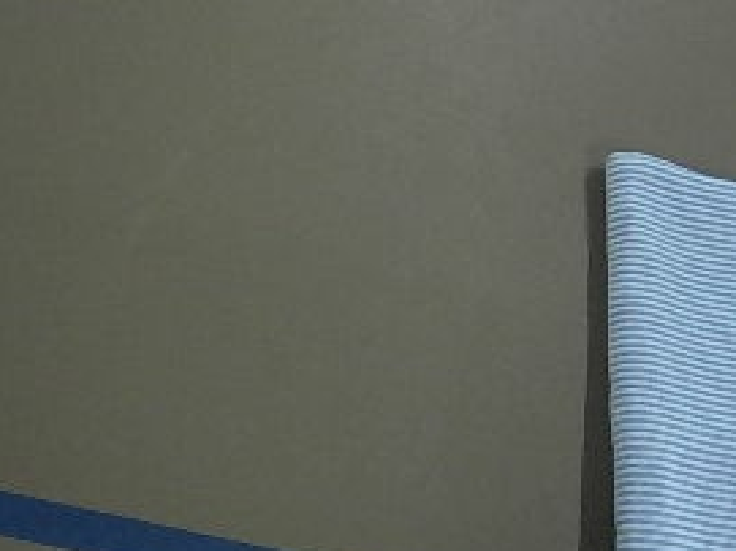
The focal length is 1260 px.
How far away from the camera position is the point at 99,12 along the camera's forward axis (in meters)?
0.344

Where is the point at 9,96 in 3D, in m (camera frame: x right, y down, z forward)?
(-0.093, -0.046, 0.326)

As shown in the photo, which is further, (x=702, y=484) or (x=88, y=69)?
(x=702, y=484)

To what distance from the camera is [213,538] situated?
31.6 cm

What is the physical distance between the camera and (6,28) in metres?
0.331

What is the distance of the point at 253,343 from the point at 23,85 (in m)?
0.090

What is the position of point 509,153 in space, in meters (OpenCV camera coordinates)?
(0.044, -0.038, 0.387)

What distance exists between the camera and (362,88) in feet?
1.220

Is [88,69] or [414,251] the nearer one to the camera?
[88,69]

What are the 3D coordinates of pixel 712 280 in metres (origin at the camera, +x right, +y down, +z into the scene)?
(0.109, 0.002, 0.401)

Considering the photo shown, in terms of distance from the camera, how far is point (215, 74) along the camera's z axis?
0.353 m

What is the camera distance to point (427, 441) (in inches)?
13.67

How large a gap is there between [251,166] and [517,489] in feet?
0.381

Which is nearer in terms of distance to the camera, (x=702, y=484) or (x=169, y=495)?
(x=169, y=495)

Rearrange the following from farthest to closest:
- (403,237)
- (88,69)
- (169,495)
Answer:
(403,237), (88,69), (169,495)

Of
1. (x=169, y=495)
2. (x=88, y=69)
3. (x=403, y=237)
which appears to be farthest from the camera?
(x=403, y=237)

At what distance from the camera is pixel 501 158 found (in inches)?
15.17

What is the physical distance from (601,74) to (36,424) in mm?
214

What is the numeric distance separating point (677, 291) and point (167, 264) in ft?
0.530

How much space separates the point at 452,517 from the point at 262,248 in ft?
0.291

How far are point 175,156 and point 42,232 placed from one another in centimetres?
4.2

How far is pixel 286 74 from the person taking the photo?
14.27 inches

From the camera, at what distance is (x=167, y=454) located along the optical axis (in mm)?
317
